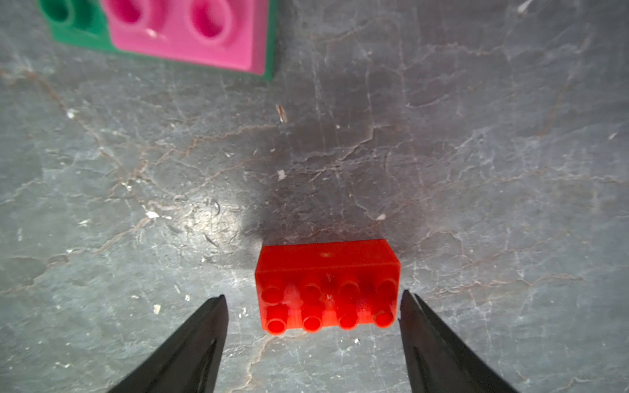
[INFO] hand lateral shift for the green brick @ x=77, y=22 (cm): 7 left
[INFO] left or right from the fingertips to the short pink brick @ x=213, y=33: left
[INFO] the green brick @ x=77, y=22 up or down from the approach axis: up
